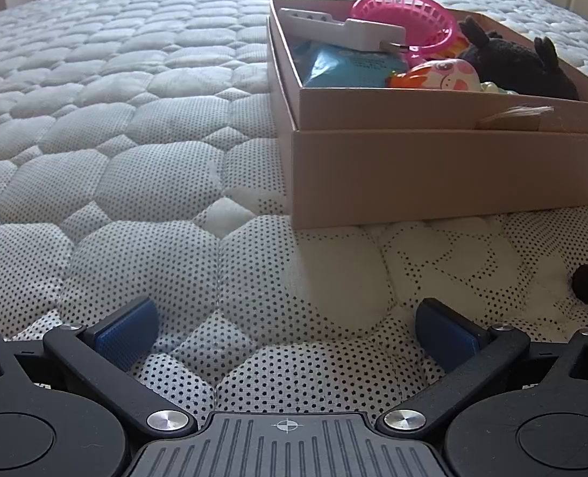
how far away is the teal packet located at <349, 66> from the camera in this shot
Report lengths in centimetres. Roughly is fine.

I'd say 20 cm.

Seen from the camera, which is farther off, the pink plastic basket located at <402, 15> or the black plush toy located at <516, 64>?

The pink plastic basket is farther.

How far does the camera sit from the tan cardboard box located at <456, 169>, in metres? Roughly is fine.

I'd estimate 0.17 m.

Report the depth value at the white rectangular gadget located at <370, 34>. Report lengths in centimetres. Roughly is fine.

Its depth is about 21 cm.

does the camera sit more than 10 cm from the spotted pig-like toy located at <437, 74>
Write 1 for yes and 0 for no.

1

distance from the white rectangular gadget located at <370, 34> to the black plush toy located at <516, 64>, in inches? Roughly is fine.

Best guess: 3 in.

